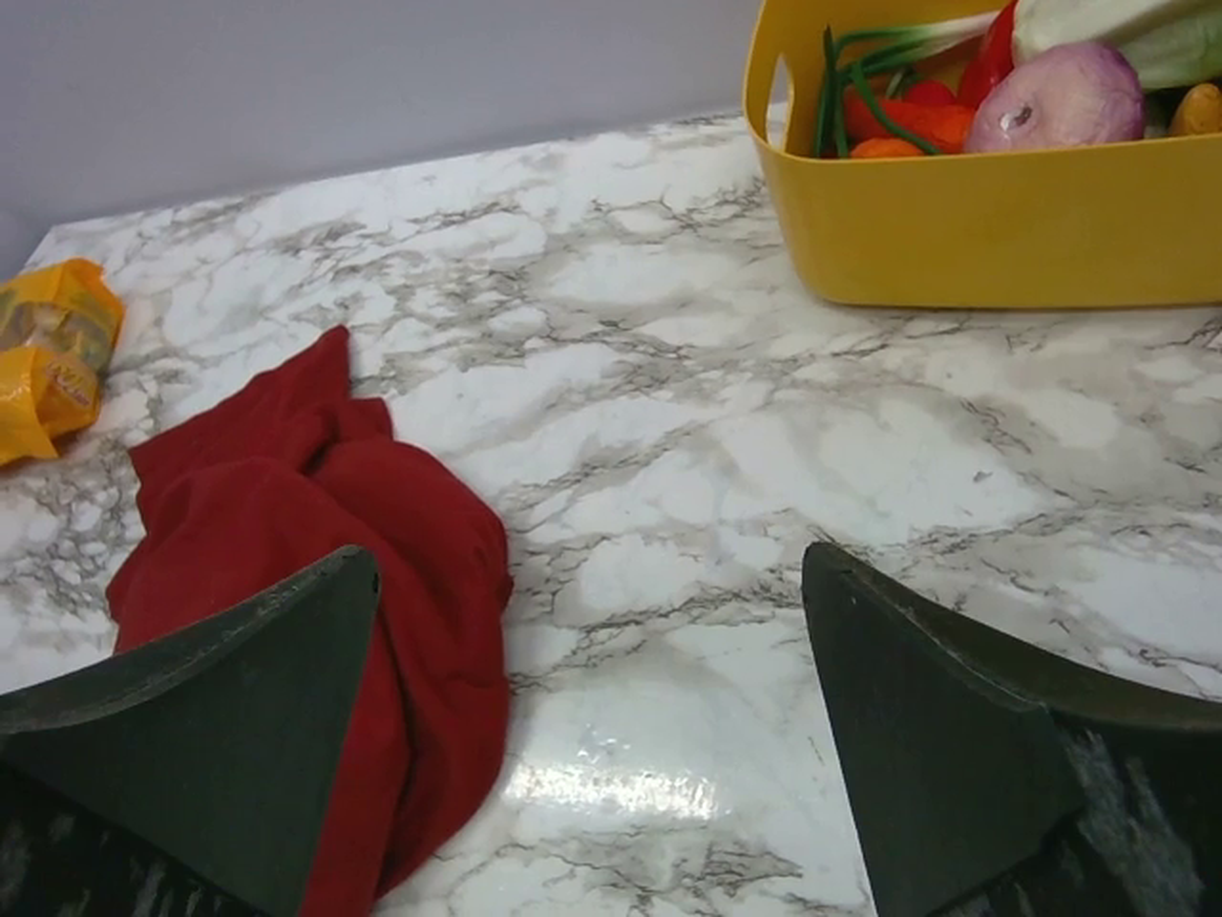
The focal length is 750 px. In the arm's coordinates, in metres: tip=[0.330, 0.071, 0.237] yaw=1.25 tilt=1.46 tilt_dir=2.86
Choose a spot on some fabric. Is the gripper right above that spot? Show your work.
Fabric: pixel (291, 472)
Going straight down, the gripper lands at: (752, 776)
Offset right in the image ≈ -0.223 m
Offset up in the image ≈ 0.155 m
Image right, in the arm's axes = (cos(yaw), sin(yaw)) = (cos(1.25), sin(1.25)) = (0.315, 0.949)
Image up, in the arm's axes = (-sin(yaw), cos(yaw)) = (-0.949, 0.315)
Move = offset right · image right + offset up · image up = -0.223 · (0.315, 0.949) + 0.155 · (-0.949, 0.315) = (-0.217, -0.163) m
New position = tip + move = (0.330, 0.071) + (-0.217, -0.163) = (0.113, -0.092) m
Distance to move = √((-0.217)² + (-0.163)²) = 0.271 m
Lined up (within 0.02 m)? 0.271 ≥ 0.02, so no
